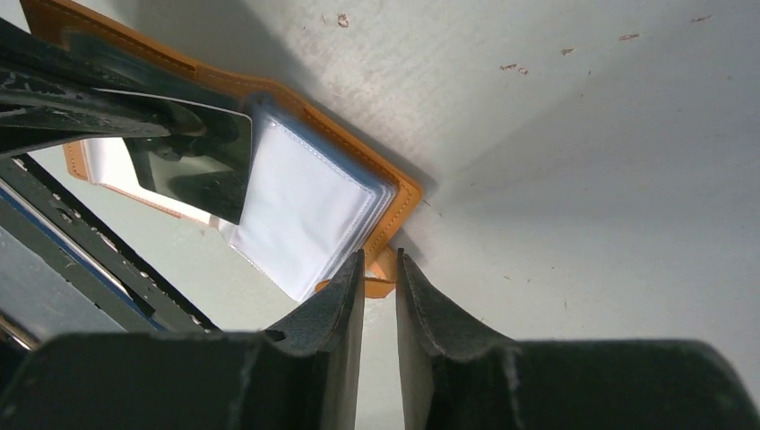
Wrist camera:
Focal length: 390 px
From the viewpoint of this photo, the wallet at (375, 197) is 6 inches away.
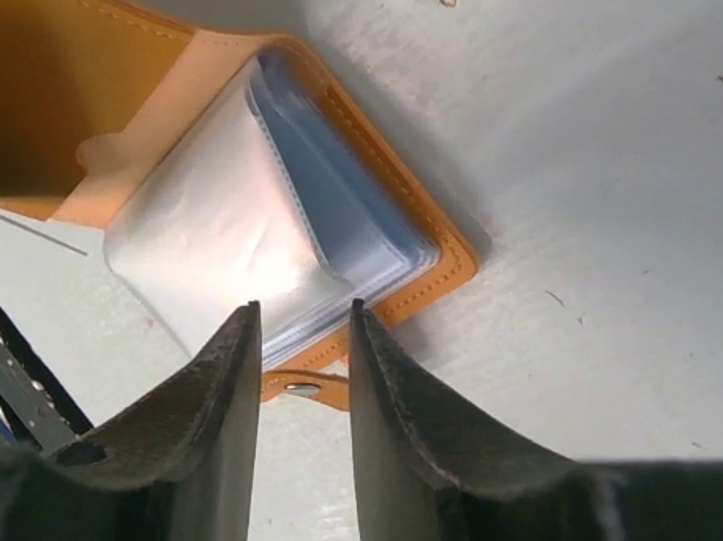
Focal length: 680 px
From the viewpoint of this photo, the wallet at (134, 123) is 7 inches away.
